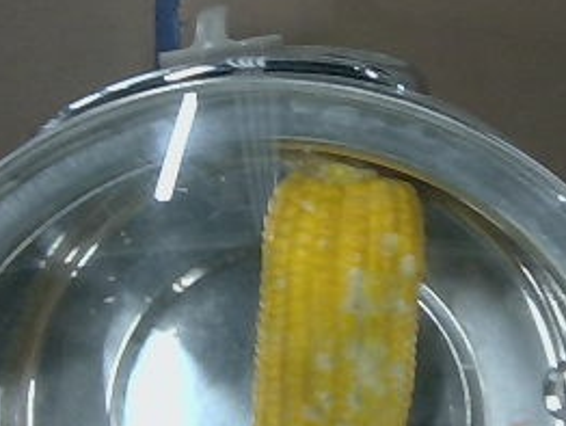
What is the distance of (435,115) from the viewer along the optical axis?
0.256 metres

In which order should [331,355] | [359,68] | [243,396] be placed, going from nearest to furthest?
1. [359,68]
2. [331,355]
3. [243,396]

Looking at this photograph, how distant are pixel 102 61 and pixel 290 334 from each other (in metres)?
0.153

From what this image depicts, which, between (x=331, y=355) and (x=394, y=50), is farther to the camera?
(x=394, y=50)

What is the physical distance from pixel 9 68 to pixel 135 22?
0.053 metres

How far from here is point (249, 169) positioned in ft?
1.054

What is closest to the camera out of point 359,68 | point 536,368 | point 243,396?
point 359,68

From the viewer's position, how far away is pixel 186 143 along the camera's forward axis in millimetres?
276

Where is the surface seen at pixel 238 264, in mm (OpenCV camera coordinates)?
(-16, 19, 365)

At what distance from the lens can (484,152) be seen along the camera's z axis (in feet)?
0.845

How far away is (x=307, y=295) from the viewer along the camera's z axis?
30.5cm

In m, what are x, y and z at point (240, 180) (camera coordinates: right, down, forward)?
(-0.014, -0.011, 0.335)

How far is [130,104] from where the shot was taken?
0.870ft

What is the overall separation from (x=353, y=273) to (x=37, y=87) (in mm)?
170

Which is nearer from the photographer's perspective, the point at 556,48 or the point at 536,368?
the point at 536,368

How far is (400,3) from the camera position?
1.265 ft

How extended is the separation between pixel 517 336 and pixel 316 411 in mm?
85

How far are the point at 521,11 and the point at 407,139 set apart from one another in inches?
5.64

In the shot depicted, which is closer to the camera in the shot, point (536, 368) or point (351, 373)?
point (351, 373)

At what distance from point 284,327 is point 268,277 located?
1.7 centimetres

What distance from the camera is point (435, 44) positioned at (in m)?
0.385

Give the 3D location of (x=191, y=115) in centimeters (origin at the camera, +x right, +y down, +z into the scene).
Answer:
(-2.4, -2.6, 26.9)

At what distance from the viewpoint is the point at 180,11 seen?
39.6cm
